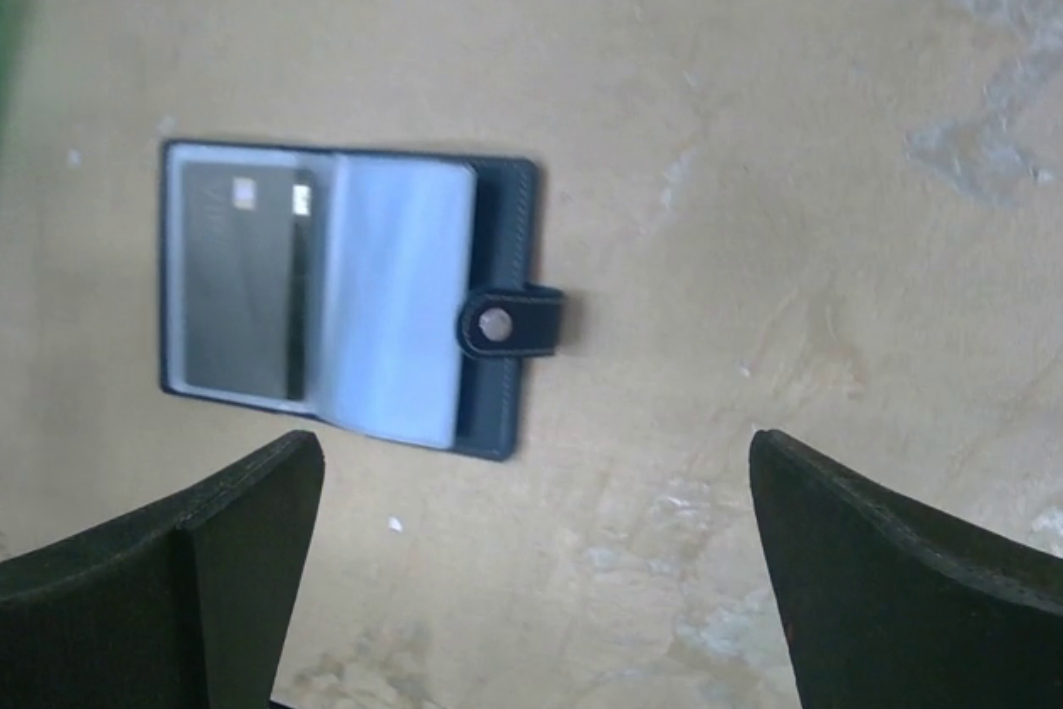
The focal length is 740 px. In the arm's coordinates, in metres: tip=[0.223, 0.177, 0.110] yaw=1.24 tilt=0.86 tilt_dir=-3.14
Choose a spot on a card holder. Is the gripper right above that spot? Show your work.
Card holder: pixel (356, 315)
Going straight down, the gripper lands at: (645, 388)
Error right in the image ≈ -0.099 m
Error up in the image ≈ 0.024 m
Image right, in the arm's axes = (cos(yaw), sin(yaw)) = (cos(1.24), sin(1.24)) = (0.325, 0.946)
Image up, in the arm's axes = (-sin(yaw), cos(yaw)) = (-0.946, 0.325)
Move = error right · image right + error up · image up = -0.099 · (0.325, 0.946) + 0.024 · (-0.946, 0.325) = (-0.055, -0.086) m
New position = tip + move = (0.223, 0.177) + (-0.055, -0.086) = (0.168, 0.091) m
Distance to move = √((-0.055)² + (-0.086)²) = 0.102 m
Lined up (within 0.02 m)? 0.102 ≥ 0.02, so no
